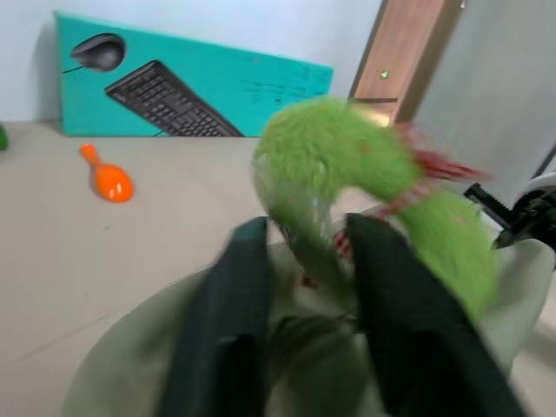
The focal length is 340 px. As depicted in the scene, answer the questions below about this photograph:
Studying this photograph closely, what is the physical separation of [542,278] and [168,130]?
1.912 ft

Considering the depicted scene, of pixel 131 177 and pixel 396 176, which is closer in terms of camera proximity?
pixel 396 176

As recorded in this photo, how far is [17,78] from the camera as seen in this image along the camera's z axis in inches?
19.18

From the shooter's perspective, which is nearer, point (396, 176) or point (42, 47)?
point (396, 176)

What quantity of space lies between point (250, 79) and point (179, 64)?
0.492ft

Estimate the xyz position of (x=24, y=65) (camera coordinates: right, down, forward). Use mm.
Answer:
(-365, -210, 485)

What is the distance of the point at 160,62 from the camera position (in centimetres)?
54.7

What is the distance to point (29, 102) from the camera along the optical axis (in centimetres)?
51.3

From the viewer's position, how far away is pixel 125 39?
50.2 centimetres

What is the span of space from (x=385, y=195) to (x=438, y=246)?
2.3 centimetres

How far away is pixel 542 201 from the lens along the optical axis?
0.23 m

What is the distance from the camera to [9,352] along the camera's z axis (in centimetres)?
22.5

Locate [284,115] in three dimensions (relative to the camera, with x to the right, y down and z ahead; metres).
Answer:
(0.002, -0.030, 0.107)

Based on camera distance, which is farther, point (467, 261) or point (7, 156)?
point (7, 156)

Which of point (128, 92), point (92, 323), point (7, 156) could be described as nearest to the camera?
point (92, 323)

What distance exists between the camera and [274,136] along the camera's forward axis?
0.10 m

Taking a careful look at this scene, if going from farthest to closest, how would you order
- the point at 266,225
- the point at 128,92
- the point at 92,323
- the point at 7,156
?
1. the point at 128,92
2. the point at 7,156
3. the point at 92,323
4. the point at 266,225

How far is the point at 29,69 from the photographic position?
491 millimetres

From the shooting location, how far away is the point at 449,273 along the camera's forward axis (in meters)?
0.10

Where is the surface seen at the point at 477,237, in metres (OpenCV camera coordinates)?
(0.065, 0.009, 0.110)

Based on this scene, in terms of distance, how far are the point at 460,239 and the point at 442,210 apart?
0.035 ft

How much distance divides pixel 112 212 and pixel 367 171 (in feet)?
1.18

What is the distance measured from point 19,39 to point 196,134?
286 millimetres
